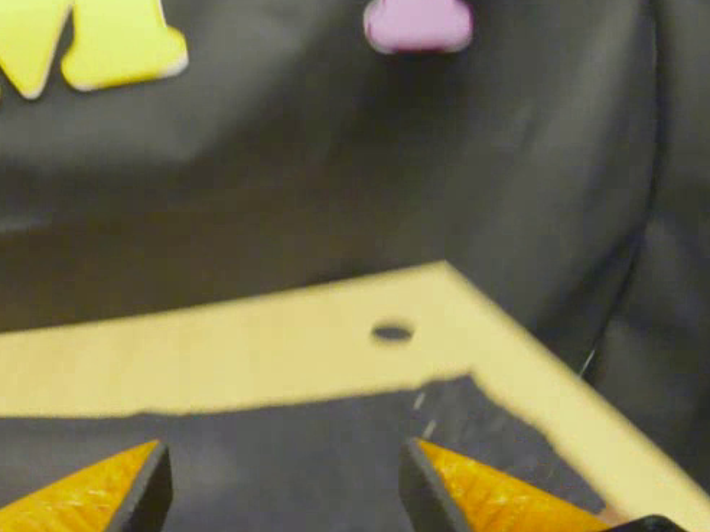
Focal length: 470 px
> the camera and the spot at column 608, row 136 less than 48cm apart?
Nope
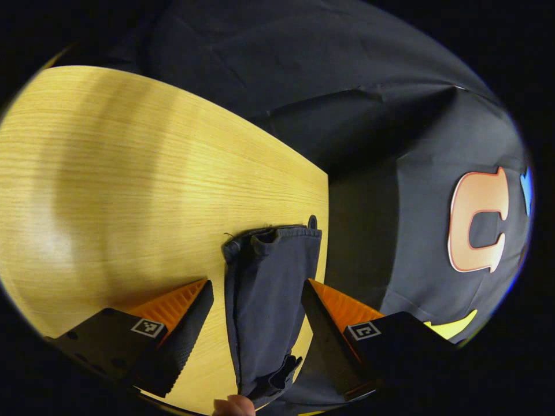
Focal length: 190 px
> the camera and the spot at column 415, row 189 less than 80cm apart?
Yep
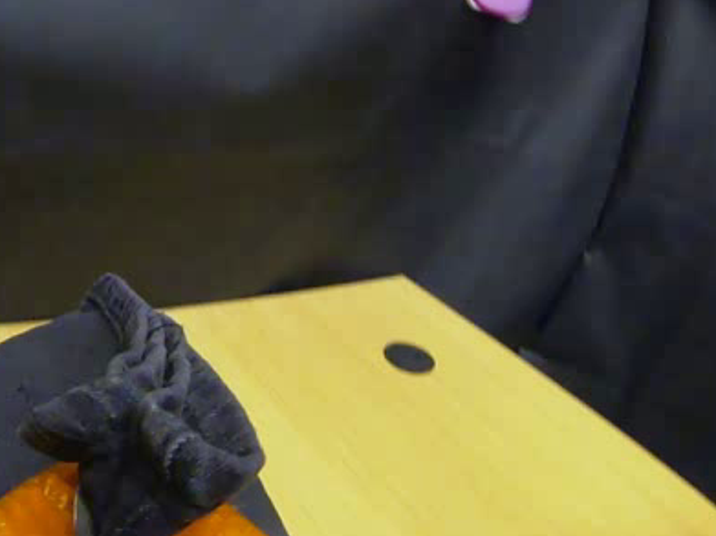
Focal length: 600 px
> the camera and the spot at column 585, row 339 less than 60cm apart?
Nope
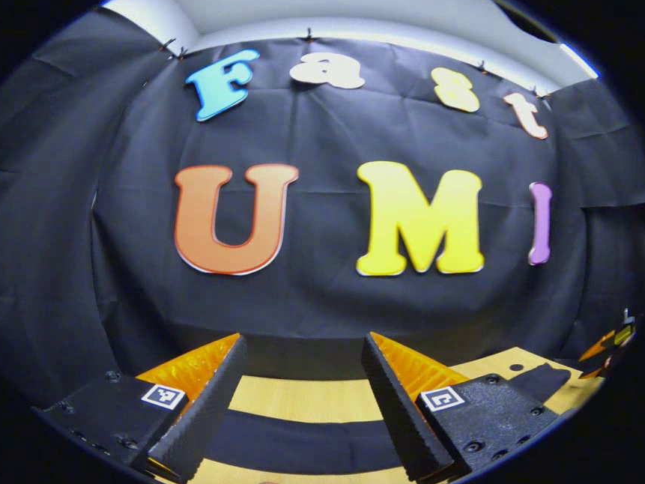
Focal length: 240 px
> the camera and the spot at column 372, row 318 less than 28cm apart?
Nope
